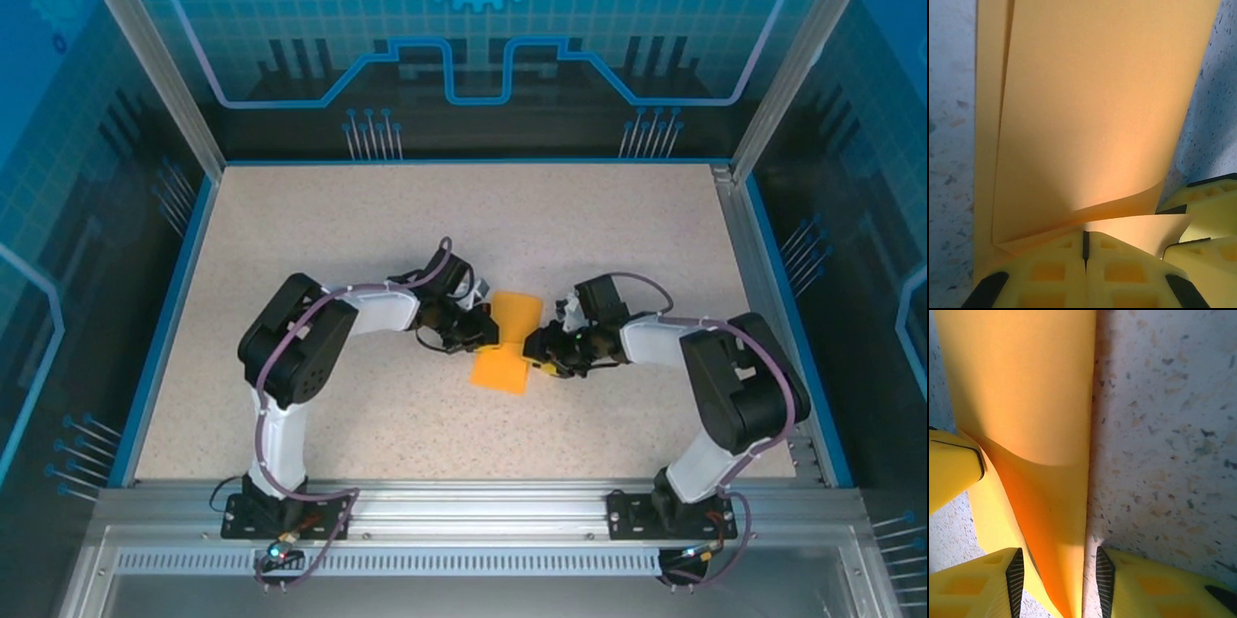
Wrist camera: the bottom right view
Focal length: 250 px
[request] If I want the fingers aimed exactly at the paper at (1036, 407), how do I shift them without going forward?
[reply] 0.9 centimetres to the left; 5.2 centimetres up
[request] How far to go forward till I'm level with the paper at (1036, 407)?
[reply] 1.9 centimetres
